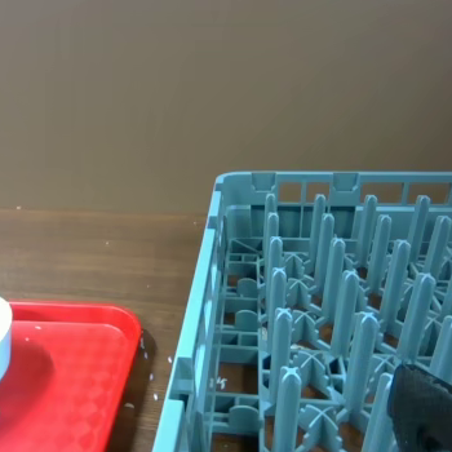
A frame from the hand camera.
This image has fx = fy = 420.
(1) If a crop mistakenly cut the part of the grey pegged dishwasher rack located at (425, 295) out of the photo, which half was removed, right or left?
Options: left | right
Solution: right
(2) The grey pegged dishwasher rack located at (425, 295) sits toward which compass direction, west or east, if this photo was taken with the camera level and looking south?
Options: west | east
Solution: west
